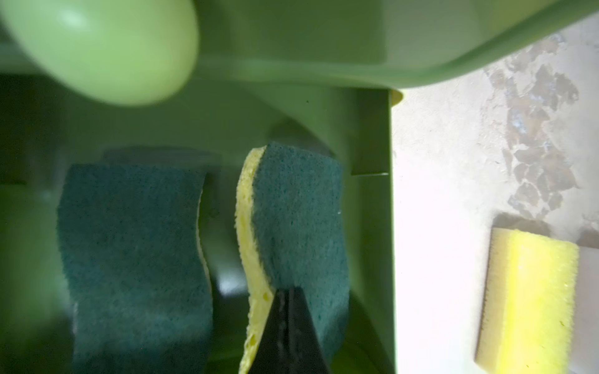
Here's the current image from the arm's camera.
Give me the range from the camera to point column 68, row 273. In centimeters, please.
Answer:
10 cm.
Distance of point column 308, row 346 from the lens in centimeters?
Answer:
7 cm.
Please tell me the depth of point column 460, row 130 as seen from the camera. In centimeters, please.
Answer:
18 cm.
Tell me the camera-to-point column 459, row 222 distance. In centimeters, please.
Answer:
18 cm.
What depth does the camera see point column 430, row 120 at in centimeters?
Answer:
18 cm.
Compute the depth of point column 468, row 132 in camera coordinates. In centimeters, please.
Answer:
18 cm.
